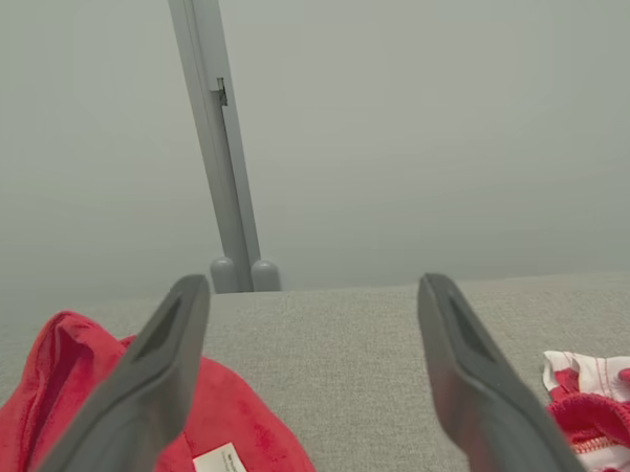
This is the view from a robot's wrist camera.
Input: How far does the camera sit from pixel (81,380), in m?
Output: 0.230 meters
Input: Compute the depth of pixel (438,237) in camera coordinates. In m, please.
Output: 0.726 meters
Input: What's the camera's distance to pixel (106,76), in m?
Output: 0.669 meters
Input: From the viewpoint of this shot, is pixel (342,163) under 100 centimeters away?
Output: yes
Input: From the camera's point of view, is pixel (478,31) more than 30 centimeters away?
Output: yes
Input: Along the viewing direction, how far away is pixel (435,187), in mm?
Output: 695 millimeters
